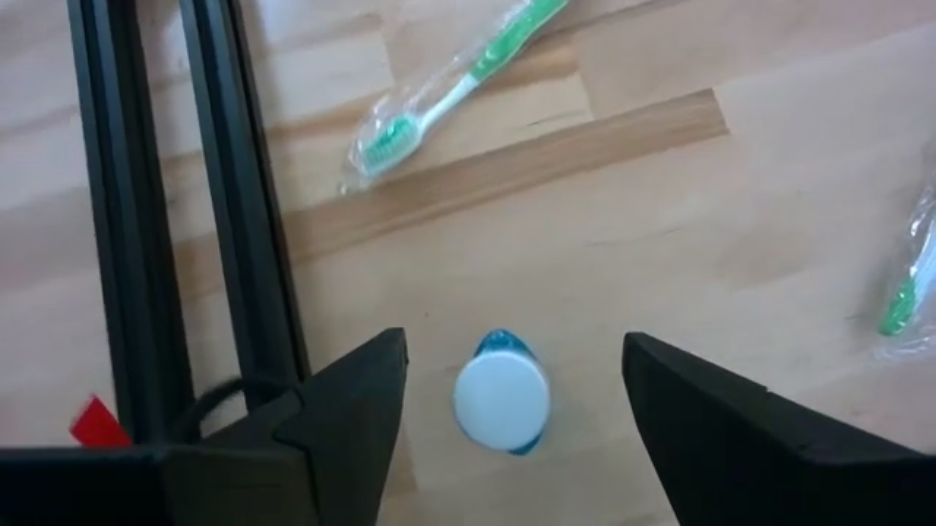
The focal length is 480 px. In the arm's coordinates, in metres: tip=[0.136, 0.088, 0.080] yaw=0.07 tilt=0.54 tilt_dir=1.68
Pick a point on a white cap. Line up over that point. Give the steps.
White cap: pixel (502, 385)
Where the gripper would land: (515, 350)
Offset right in the image: about -0.004 m
Offset up in the image: about -0.008 m
Image right, in the arm's axes = (cos(yaw), sin(yaw)) = (cos(0.07), sin(0.07)) = (0.998, 0.070)
Image up, in the arm's axes = (-sin(yaw), cos(yaw)) = (-0.070, 0.998)
Move = offset right * image right + offset up * image up = -0.004 * (0.998, 0.070) + (-0.008) * (-0.070, 0.998) = (-0.003, -0.008) m
New position = tip + move = (0.136, 0.088) + (-0.003, -0.008) = (0.133, 0.080) m
Length of the move = sqrt((-0.003)^2 + (-0.008)^2) = 0.009 m
Lined up to begin with (within 0.02 m)? 0.009 < 0.02, so yes
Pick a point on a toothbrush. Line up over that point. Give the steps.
Toothbrush: pixel (398, 140)
Where the gripper would land: (515, 350)
Offset right in the image: about -0.044 m
Offset up in the image: about 0.089 m
Image right, in the arm's axes = (cos(yaw), sin(yaw)) = (cos(0.07), sin(0.07)) = (0.998, 0.070)
Image up, in the arm's axes = (-sin(yaw), cos(yaw)) = (-0.070, 0.998)
Move = offset right * image right + offset up * image up = -0.044 * (0.998, 0.070) + 0.089 * (-0.070, 0.998) = (-0.050, 0.086) m
New position = tip + move = (0.136, 0.088) + (-0.050, 0.086) = (0.086, 0.174) m
Length of the move = sqrt((-0.050)^2 + 0.086^2) = 0.099 m
Lined up to begin with (within 0.02 m)? 0.099 >= 0.02, so no
